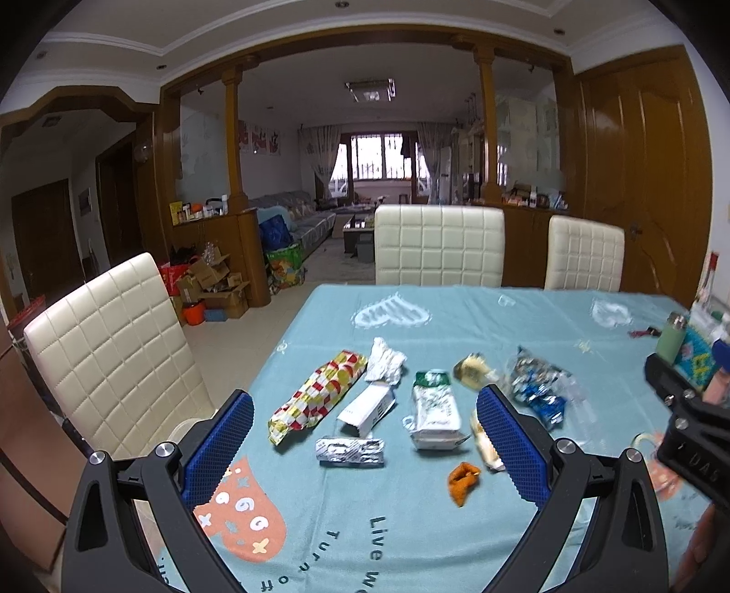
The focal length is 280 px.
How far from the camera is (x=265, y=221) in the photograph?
2653mm

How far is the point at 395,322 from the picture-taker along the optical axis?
0.57m

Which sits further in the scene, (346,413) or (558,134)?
(558,134)

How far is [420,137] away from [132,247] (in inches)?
209.03

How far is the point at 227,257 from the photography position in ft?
7.21

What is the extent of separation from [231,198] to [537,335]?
2357 millimetres

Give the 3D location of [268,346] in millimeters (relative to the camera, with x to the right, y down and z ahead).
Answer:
(-677, 252, 1859)

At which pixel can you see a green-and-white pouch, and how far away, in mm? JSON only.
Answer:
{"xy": [434, 408], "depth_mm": 313}

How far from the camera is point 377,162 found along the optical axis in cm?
507.9

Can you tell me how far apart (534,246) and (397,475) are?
218.0 centimetres

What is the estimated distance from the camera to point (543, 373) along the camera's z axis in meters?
0.39

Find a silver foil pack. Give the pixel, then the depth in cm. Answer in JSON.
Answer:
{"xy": [350, 452], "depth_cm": 27.4}

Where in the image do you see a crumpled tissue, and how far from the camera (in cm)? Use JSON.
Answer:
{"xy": [386, 361], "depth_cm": 41.4}

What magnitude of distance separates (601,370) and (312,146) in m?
6.06

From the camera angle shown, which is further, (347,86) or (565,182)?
(347,86)

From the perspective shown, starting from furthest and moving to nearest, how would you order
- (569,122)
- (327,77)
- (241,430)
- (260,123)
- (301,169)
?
(301,169)
(260,123)
(327,77)
(569,122)
(241,430)

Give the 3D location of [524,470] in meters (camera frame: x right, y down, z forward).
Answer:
(0.052, 0.053, 0.070)

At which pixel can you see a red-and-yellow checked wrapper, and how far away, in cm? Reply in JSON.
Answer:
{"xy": [320, 395], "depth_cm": 34.7}

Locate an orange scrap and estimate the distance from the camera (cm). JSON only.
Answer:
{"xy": [463, 477], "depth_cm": 25.0}

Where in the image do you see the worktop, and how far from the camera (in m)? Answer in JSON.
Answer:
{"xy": [479, 319], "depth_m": 0.562}

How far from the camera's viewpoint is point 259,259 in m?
2.31

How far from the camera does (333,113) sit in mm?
4206

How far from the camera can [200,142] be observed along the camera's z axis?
6.892 ft
